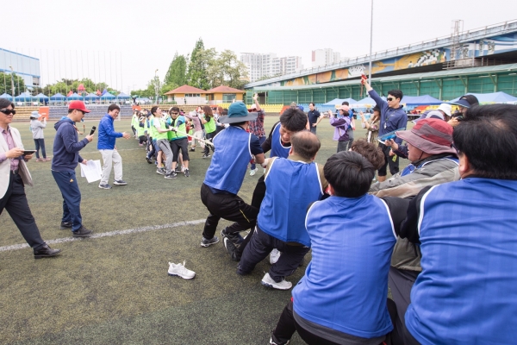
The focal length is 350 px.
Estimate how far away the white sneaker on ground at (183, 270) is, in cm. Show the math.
Opposite edges: (167, 272), (195, 272)
Physical span ≈ 32.3 cm
Span in pixels = 195 - 167 = 28 px
Depth = focal length * physical span / span in pixels = 350 * 32.3 / 28 = 403.7 cm
